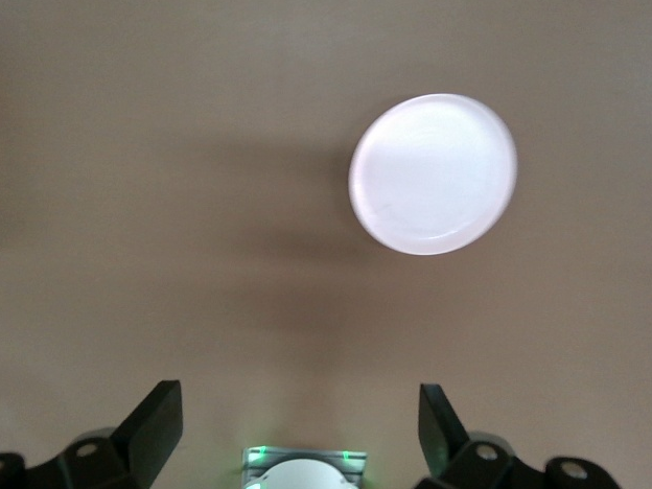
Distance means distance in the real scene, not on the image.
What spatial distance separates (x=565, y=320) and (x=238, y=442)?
51.7 cm

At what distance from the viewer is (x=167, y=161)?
0.464 meters

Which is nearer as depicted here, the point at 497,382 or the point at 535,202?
the point at 535,202

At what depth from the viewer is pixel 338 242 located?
0.506 meters

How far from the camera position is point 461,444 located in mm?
112

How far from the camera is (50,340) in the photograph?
21.67 inches

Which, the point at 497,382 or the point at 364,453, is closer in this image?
the point at 497,382

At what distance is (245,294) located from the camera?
53.0 cm

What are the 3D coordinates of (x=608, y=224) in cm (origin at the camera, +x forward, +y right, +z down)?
(50.3, 35.8, -2.6)

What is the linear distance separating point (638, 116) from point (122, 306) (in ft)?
2.203

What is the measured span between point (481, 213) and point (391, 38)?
224 mm

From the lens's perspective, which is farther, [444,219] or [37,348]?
[37,348]

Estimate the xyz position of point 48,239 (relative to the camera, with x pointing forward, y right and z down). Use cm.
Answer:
(49.6, -34.0, -0.6)

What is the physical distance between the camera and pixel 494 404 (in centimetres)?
60.9

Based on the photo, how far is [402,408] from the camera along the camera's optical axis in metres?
0.607

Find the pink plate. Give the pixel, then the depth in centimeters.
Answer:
(433,175), 47.2 centimeters

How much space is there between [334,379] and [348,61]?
422 millimetres

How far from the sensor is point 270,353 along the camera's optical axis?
56.6cm
